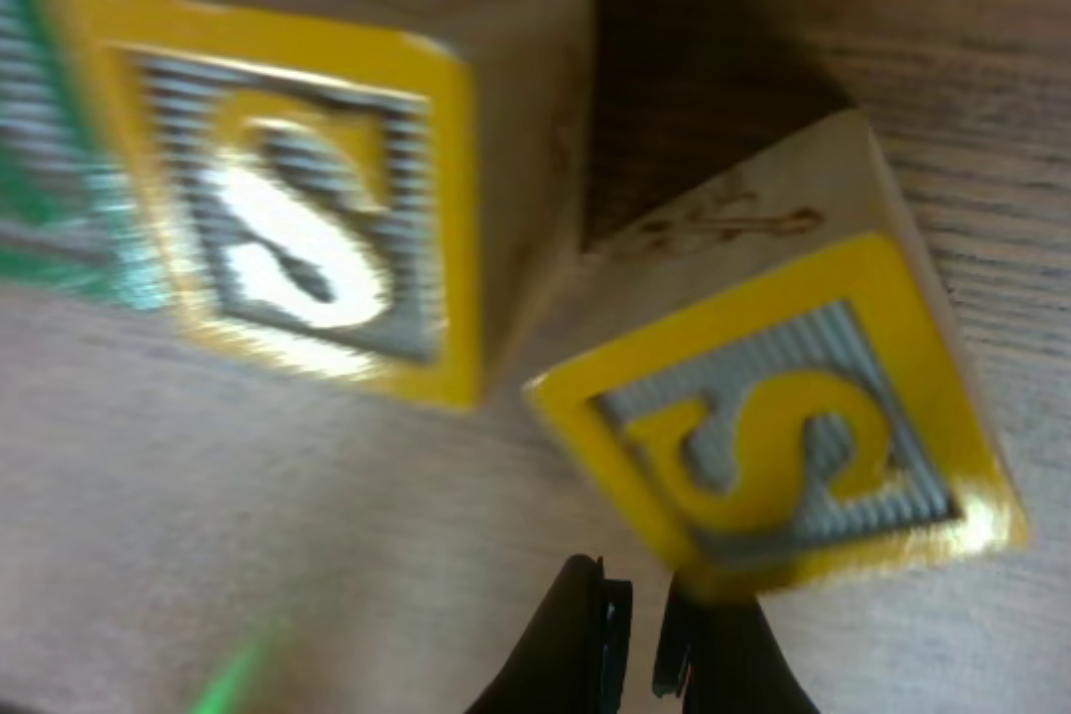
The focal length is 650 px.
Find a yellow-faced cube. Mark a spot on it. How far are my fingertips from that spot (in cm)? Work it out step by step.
Where the fingertips would meet: at (607, 591), depth ~ 9.5 cm
Yellow-faced cube: at (348, 135), depth ~ 4.4 cm
Forward = object depth - fingertip depth = 4.4 - 9.5 = -5.1 cm
Right of the fingertips ~ -1.8 cm
Down from the fingertips ~ -5.0 cm
Distance = sqrt(forward**2 + right**2 + down**2) = sqrt((-5.1)**2 + (-1.8)**2 + (-5.0)**2) = 7.4 cm
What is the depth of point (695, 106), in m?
0.07
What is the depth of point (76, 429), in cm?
13.1
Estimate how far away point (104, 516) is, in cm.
15.0
